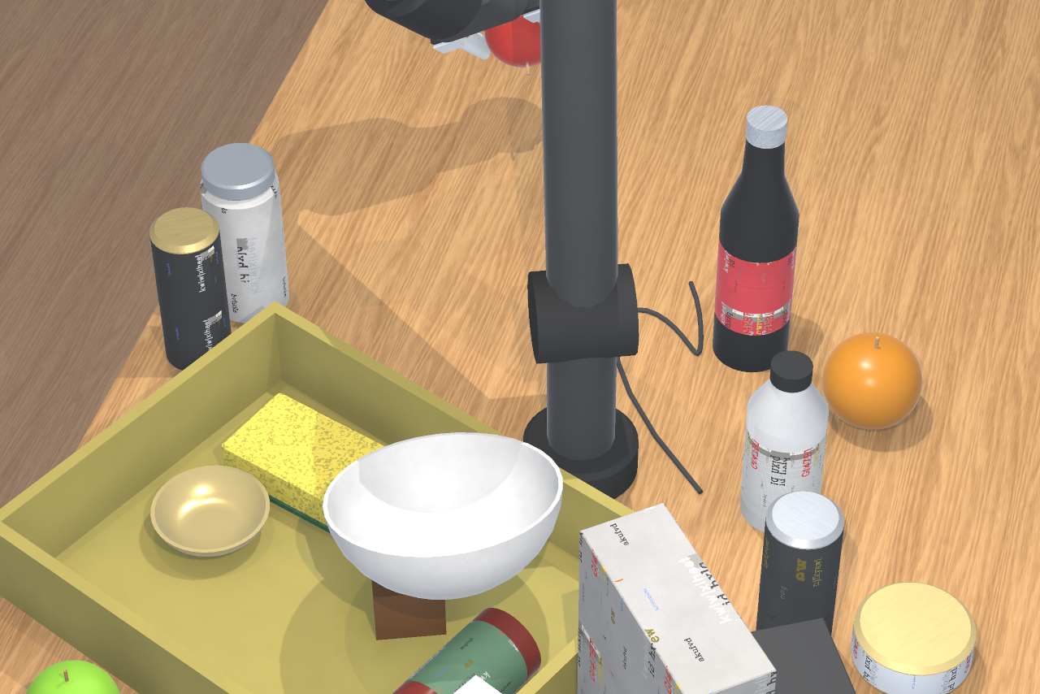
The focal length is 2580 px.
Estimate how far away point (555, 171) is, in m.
1.76
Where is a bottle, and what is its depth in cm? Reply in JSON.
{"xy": [782, 436], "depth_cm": 184.1}
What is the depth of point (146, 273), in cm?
319.1
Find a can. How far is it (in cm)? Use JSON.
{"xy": [799, 560], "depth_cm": 173.4}
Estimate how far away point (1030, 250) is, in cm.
214.1
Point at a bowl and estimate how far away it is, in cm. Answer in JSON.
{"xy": [444, 512], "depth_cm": 185.1}
